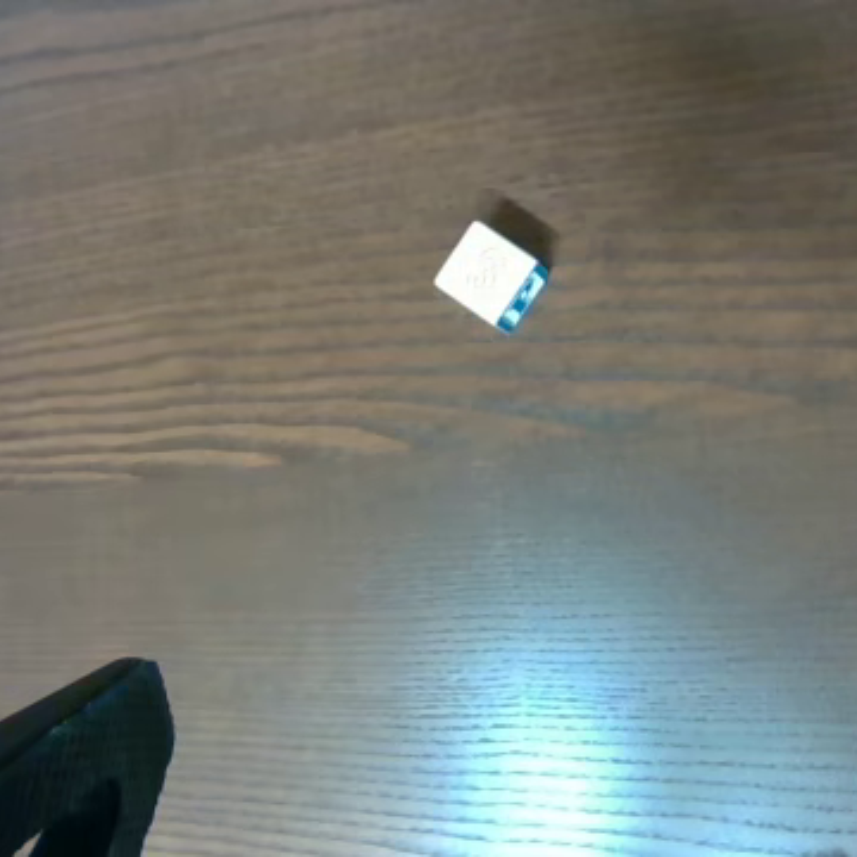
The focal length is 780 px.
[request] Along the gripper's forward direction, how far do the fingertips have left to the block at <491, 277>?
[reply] About 222 millimetres.
